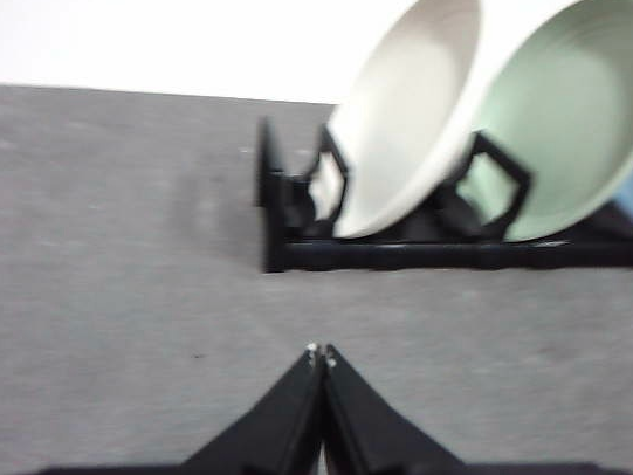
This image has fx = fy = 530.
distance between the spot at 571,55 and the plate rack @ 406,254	21.2 cm
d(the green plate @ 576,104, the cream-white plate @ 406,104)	13.5 cm
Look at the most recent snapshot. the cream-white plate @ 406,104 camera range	41.8 cm
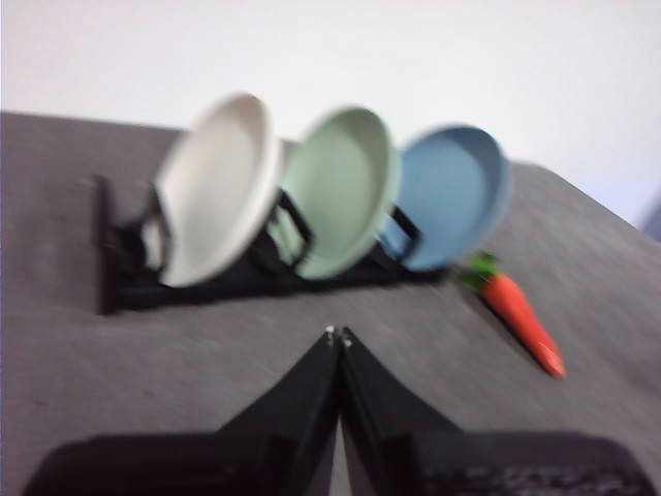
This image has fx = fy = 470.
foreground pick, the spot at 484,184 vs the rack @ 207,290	The rack @ 207,290
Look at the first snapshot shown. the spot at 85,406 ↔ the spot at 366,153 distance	28.1 cm
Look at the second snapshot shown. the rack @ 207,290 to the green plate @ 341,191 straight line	18.0 cm
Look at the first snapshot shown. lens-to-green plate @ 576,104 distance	42.3 cm
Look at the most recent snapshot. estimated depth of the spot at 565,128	115.2 cm
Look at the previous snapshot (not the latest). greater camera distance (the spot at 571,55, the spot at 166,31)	The spot at 166,31
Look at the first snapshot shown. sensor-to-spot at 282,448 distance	8.2 cm
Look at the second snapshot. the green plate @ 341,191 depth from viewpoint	52.3 cm
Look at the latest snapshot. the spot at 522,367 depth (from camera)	51.9 cm
